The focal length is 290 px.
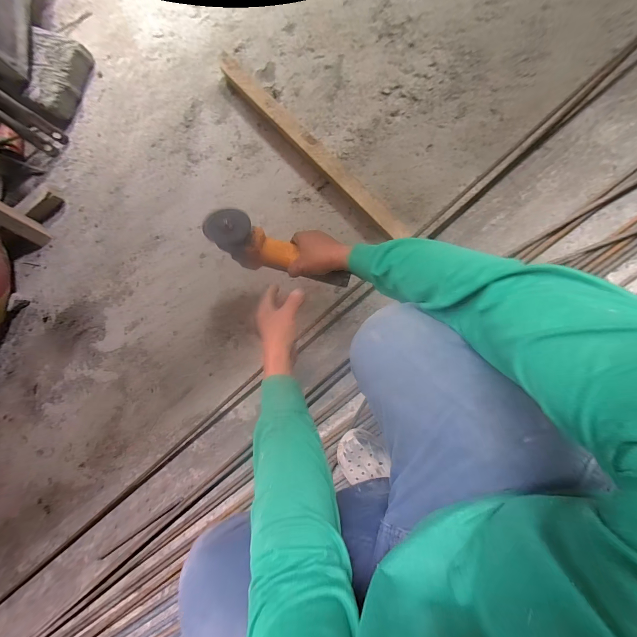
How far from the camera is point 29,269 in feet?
2.610

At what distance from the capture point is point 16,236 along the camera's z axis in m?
0.774

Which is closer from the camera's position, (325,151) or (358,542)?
(358,542)

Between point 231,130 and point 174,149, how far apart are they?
160 millimetres

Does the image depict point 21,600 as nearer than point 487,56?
No

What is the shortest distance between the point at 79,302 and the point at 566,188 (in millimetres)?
1217

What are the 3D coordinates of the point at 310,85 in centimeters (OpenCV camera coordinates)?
(-1.9, -57.1, 71.0)

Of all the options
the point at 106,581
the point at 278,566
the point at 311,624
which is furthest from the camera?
the point at 106,581

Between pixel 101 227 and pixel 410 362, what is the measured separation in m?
0.869

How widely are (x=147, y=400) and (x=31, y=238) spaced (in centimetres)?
54.1

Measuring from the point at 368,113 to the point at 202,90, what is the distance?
0.439 metres

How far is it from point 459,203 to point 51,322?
3.572 feet

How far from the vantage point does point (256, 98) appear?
67.6 centimetres

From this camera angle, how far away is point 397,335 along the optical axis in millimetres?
339

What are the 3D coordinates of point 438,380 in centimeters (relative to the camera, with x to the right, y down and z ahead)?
(13.4, 6.9, 32.1)

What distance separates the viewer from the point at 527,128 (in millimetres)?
629

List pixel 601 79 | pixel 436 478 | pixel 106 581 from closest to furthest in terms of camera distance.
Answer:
1. pixel 436 478
2. pixel 601 79
3. pixel 106 581

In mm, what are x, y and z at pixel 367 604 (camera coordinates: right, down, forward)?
(41, 241, 243)

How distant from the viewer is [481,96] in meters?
0.649

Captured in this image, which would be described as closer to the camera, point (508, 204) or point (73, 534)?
point (508, 204)

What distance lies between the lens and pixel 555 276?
0.261 m

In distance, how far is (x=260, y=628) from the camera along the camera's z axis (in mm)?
245

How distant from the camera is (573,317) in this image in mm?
218
